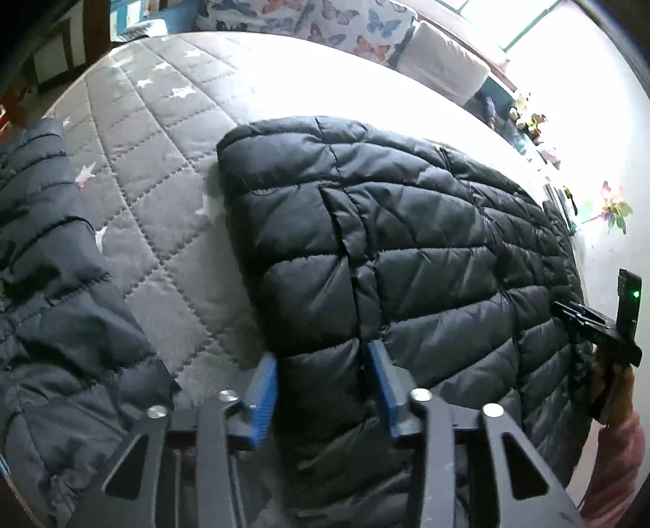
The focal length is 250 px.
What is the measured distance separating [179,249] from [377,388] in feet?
0.402

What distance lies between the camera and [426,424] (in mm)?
61

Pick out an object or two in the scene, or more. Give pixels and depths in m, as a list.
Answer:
- black puffer jacket (406, 243): 0.139 m
- grey quilted bed (162, 162): 0.130 m

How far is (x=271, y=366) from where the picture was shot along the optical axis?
0.323 feet

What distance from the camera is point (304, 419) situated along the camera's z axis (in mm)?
106

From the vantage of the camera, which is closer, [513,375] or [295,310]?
[295,310]

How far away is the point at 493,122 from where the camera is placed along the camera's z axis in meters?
1.254

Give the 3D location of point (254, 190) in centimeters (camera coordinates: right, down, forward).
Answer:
(-3.9, -5.0, 12.6)

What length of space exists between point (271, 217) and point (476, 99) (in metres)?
2.095

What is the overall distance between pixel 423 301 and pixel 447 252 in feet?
0.140

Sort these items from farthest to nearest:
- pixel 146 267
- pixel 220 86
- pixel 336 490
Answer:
pixel 220 86 → pixel 146 267 → pixel 336 490

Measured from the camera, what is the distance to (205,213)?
0.133m

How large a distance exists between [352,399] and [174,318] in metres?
0.099

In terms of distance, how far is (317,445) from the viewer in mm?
103

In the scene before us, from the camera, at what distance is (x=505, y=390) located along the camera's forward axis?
13.1 centimetres

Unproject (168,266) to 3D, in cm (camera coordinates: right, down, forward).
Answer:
(-8.6, -0.8, 11.7)

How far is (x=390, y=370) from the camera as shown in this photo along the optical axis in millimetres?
89

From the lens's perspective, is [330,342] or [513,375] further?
[513,375]
